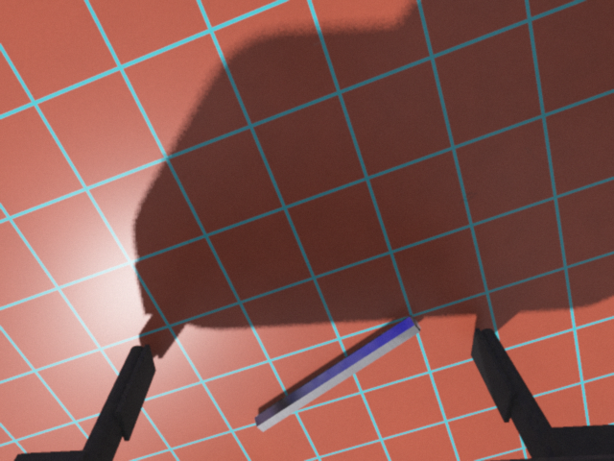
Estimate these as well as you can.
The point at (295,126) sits 0.110 m from the camera.
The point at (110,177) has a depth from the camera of 0.113 m.
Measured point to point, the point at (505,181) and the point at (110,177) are 0.101 m apart.
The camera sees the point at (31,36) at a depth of 0.100 m.
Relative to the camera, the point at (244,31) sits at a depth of 0.101 m.
